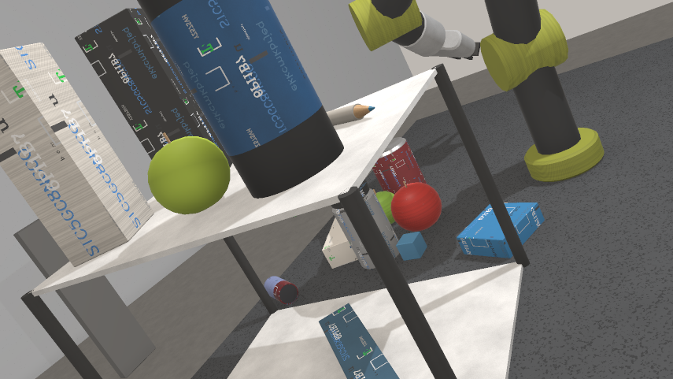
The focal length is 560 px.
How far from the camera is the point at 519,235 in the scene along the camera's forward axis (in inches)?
27.20

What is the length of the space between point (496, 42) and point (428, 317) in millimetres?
375

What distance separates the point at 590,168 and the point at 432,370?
507 millimetres

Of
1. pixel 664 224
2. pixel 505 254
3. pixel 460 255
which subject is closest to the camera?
pixel 664 224

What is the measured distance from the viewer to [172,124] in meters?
0.59

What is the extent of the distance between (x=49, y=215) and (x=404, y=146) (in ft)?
1.87

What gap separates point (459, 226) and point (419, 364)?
0.947ft

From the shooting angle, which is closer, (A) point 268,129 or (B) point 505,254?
(A) point 268,129

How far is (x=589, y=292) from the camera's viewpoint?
1.840ft

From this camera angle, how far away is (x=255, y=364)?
734 mm

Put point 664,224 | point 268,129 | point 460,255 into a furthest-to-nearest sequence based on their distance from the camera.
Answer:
1. point 460,255
2. point 664,224
3. point 268,129

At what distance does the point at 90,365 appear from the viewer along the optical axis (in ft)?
1.90

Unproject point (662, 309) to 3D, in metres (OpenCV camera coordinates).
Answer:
(0.289, 0.106, 0.497)

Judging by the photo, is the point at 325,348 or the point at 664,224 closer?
the point at 664,224

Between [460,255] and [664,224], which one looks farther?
[460,255]

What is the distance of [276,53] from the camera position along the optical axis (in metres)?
0.41

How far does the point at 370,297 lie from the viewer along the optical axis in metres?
0.75

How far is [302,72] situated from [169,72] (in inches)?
8.36

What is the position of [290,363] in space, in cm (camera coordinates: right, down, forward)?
(-5.8, 21.7, 69.6)

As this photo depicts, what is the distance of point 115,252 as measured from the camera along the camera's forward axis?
527 mm

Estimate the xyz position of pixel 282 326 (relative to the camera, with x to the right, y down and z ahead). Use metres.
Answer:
(-0.077, 0.195, 0.792)

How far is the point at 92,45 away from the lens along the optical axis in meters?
0.56

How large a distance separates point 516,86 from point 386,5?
0.721 ft
